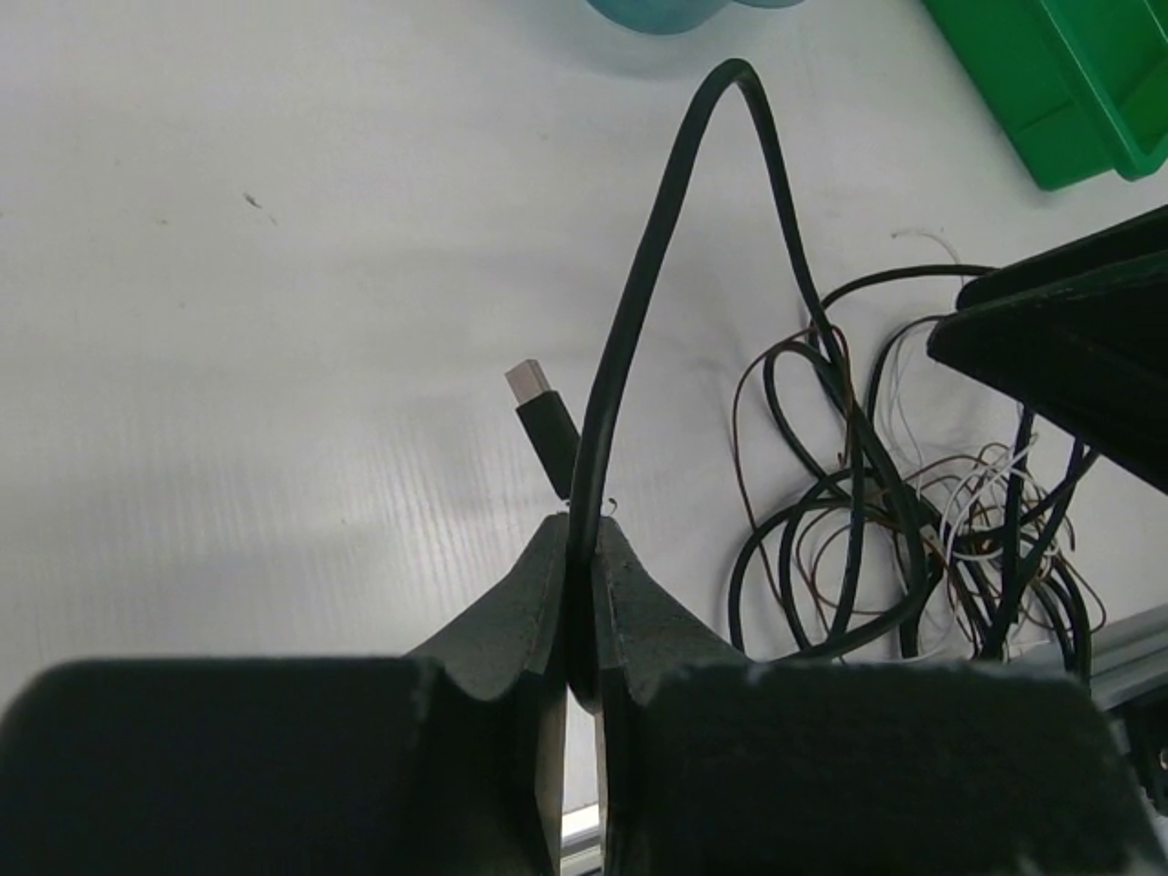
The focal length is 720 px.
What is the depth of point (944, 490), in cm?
39.8
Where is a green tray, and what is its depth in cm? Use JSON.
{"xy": [1068, 72], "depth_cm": 40.5}
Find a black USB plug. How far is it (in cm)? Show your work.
Position in the image: (550, 427)
Edge pixels: (530, 437), (569, 418)
Size in the image = √((569 − 530)² + (437 − 418)²) = 43 px
Physical size ≈ 1.4 cm
Distance from the camera = focal length × physical size ÷ size in the image = 720 × 1.4 ÷ 43 = 23.4 cm
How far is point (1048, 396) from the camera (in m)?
0.188
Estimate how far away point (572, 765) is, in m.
0.312
